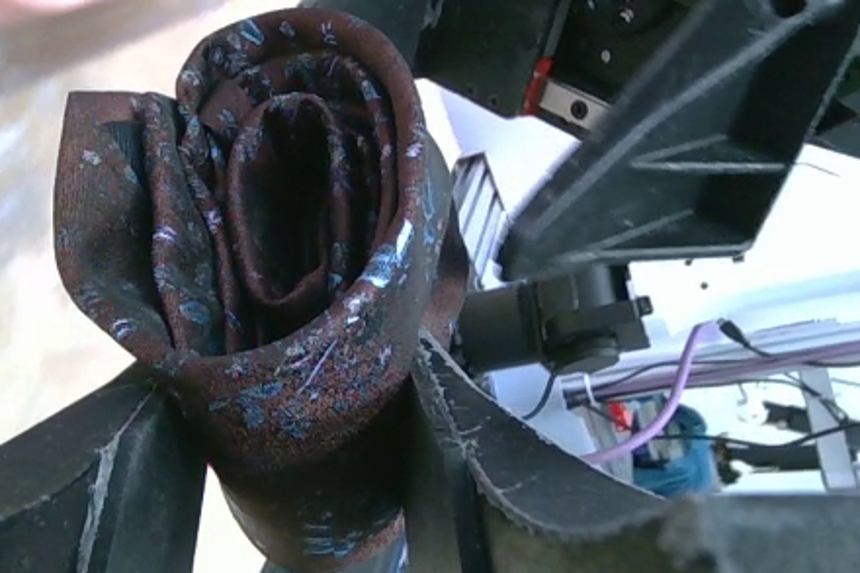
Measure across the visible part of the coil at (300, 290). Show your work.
Physical span ≈ 4.5 cm
Endpoints: (137, 361), (442, 229)
Span in pixels = √((442 - 137)² + (361 - 229)²) = 332 px
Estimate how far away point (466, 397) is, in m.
0.10
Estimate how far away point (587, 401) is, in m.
0.90
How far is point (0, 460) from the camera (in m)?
0.08
